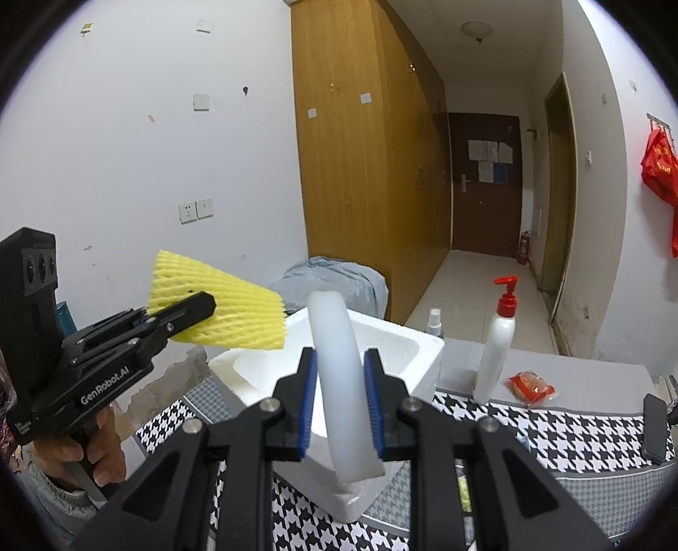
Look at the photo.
Relative to the camera, the white foam strip at column 339, row 360 sits at a depth of 4.8in.
From where the picture was taken, the styrofoam box at column 406, row 352 is about 10.3in away.
From the spot at column 345, row 504 to the spot at column 296, row 475 it is 2.3in.
